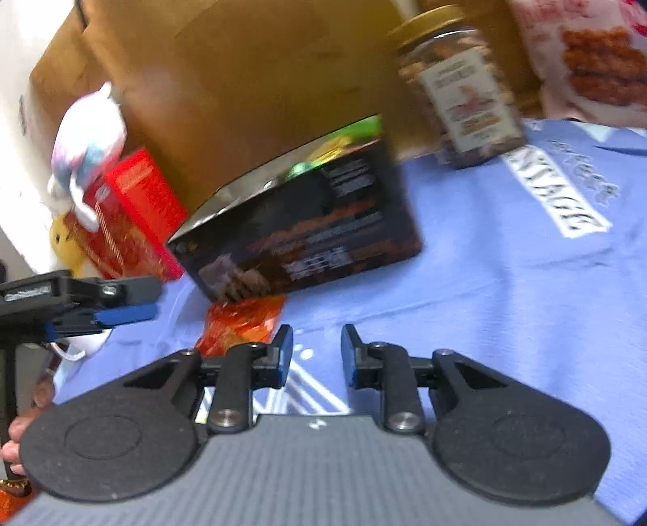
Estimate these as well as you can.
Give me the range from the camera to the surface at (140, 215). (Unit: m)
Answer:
It's about 0.374m away.
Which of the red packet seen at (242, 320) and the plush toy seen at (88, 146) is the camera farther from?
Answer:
The plush toy is farther.
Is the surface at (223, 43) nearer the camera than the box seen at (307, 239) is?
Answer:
Nope
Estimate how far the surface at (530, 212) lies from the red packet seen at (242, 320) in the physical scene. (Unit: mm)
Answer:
Close to 226mm.
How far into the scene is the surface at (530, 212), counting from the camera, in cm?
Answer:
About 16.1cm from the camera.
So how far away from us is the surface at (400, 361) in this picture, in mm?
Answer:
It's about 85mm away.
